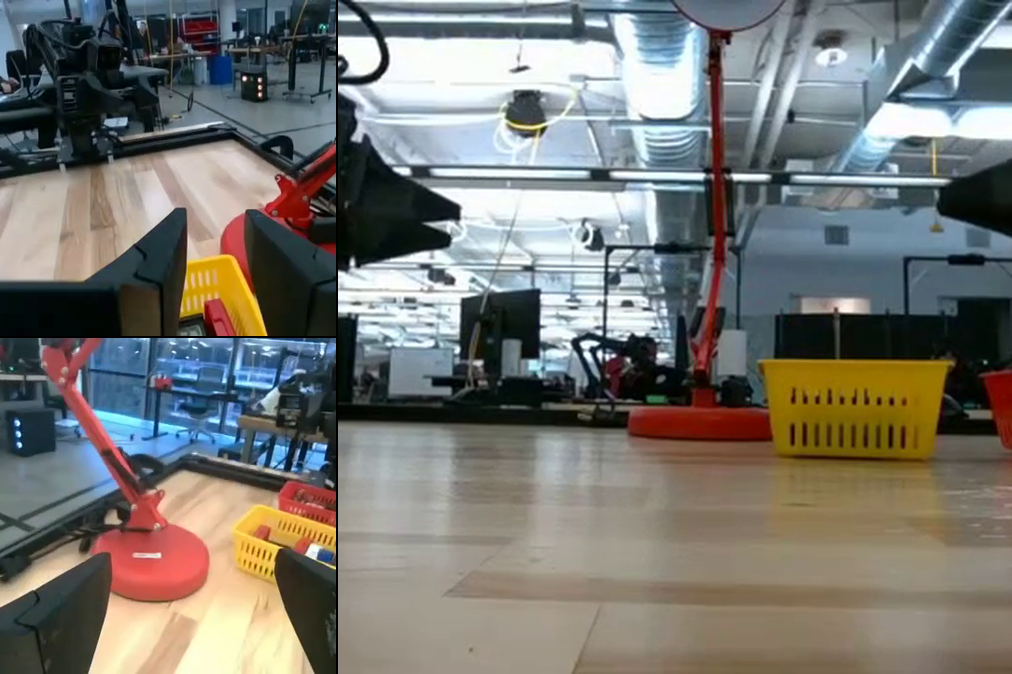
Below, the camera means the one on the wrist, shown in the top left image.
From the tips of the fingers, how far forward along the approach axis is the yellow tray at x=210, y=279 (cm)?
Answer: about 13.5 cm
